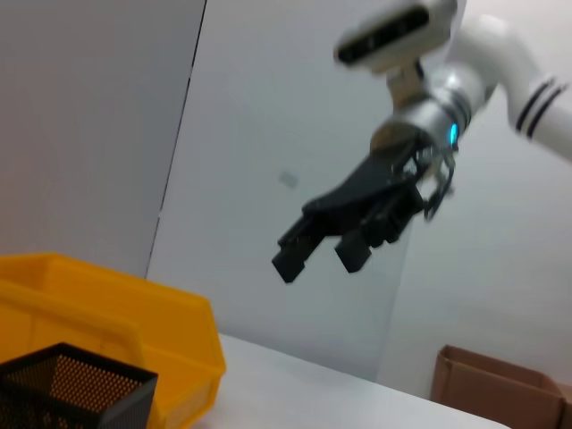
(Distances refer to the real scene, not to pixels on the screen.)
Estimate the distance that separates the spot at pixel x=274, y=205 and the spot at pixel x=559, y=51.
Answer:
about 199.2 cm
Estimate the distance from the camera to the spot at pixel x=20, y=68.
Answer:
about 55.0 cm
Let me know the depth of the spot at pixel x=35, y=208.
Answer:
about 61.2 cm
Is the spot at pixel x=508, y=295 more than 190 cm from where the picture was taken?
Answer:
yes
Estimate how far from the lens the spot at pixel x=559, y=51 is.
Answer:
about 232.0 cm
